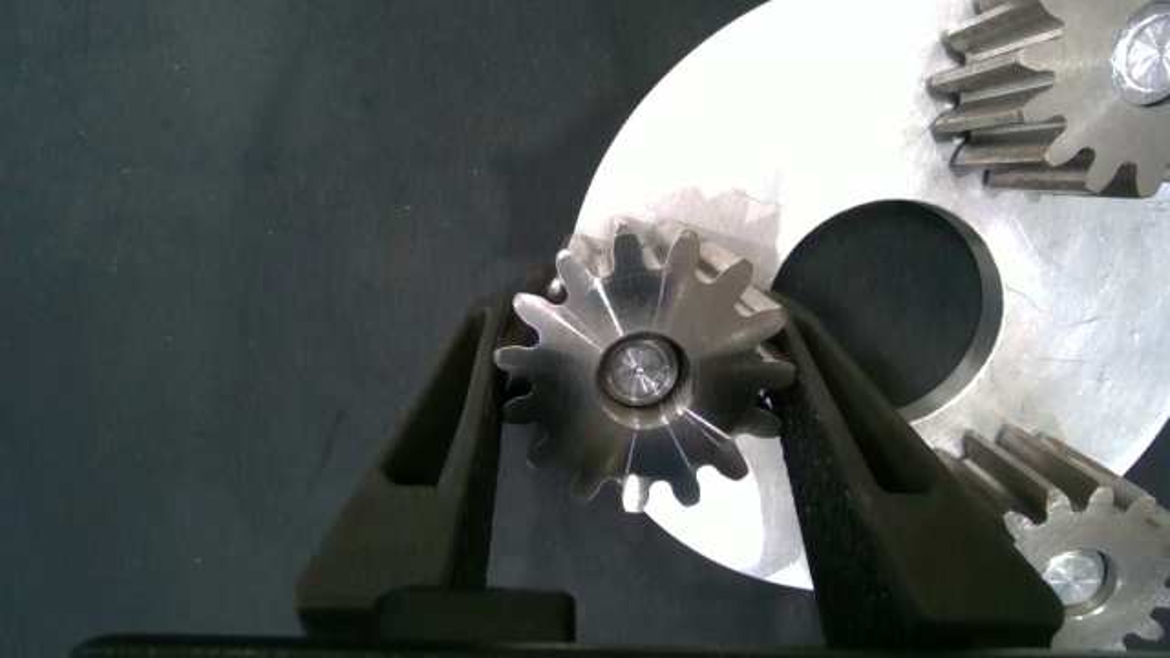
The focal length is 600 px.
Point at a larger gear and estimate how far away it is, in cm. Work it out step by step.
Position in the image: (640, 381)
Edges: (496, 353), (792, 368)
Apparent span = √((792 − 496)² + (368 − 353)²) = 296 px
True span ≈ 5.0 cm
Distance from the camera = focal length × true span ÷ apparent span = 600 × 5.0 ÷ 296 = 10.1 cm
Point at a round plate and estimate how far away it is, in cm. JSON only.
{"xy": [1079, 311], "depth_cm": 12.3}
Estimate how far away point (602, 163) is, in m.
0.116
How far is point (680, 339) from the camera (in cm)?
9.7
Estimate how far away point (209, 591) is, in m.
0.153
